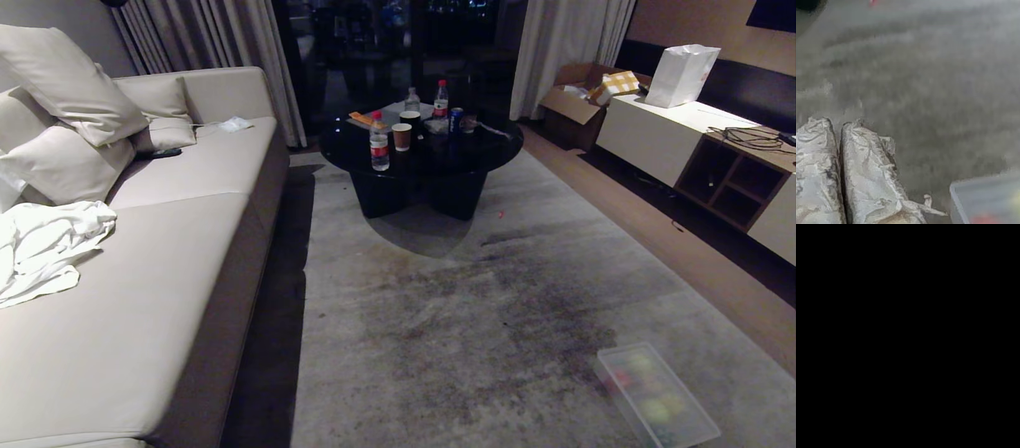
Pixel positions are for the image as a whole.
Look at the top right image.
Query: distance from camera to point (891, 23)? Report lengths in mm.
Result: About 1354 mm.
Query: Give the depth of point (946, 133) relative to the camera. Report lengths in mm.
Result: Looks like 1042 mm.
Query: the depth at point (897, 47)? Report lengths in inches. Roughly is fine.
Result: Estimated at 50 in.
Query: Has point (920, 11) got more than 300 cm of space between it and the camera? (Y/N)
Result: N
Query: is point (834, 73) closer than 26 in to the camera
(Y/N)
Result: N
